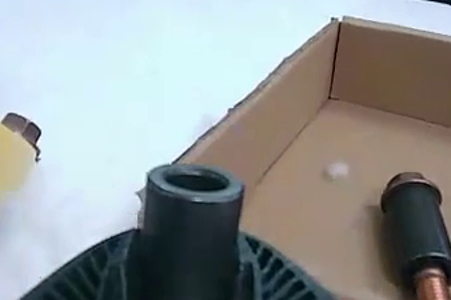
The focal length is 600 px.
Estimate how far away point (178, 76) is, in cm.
33.9
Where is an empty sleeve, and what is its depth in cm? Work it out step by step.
Location: (187, 223)
Edges: (129, 260), (238, 269)
Size in the image = √((238 − 129)² + (269 − 260)²) = 109 px
Actual size ≈ 2.2 cm
Depth = focal length × actual size / size in the image = 600 × 2.2 / 109 = 12.1 cm
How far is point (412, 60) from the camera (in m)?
0.26
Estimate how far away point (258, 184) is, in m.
0.24
